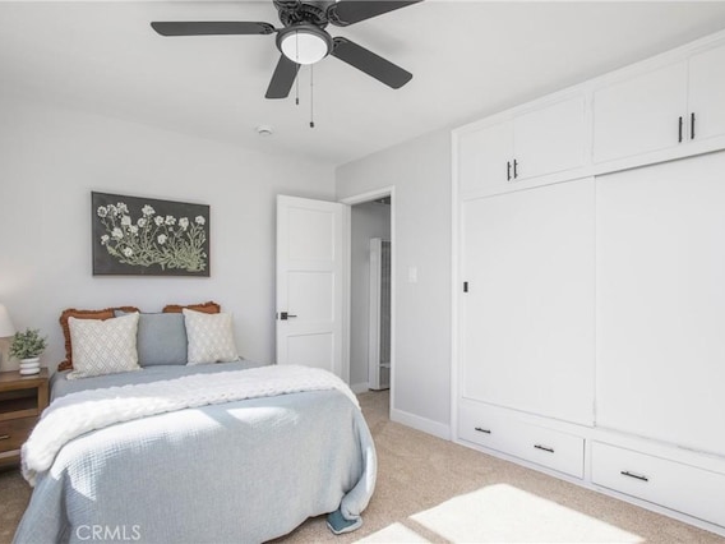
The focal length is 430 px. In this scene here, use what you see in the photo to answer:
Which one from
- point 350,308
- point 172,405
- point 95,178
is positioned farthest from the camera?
point 350,308

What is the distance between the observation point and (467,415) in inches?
128

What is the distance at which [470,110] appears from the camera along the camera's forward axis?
10.3 ft

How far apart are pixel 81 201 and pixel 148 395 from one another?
1.90 metres

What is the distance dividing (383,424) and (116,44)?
3263 millimetres

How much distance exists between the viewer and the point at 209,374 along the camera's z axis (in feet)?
8.15

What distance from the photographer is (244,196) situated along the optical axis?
3.96 metres

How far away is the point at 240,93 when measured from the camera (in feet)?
9.30

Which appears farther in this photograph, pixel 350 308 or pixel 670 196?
pixel 350 308

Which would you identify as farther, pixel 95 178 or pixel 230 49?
pixel 95 178

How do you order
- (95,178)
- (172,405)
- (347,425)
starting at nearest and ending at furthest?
(172,405), (347,425), (95,178)

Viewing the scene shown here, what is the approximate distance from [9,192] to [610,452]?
414 cm

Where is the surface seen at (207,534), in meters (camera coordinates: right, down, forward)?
(-0.64, 1.08, 1.75)

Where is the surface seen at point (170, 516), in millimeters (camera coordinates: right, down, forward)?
(-761, 966, 1679)

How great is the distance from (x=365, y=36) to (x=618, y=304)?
6.68ft

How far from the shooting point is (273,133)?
358 cm

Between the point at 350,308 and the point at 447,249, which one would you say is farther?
the point at 350,308

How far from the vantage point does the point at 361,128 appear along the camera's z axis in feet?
11.4

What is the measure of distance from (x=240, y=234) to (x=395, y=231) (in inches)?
55.8

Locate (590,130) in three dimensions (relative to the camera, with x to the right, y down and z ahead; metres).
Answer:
(1.37, -0.85, 2.62)

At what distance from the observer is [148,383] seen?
91.0 inches

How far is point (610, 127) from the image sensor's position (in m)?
2.54

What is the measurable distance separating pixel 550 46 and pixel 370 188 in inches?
82.3
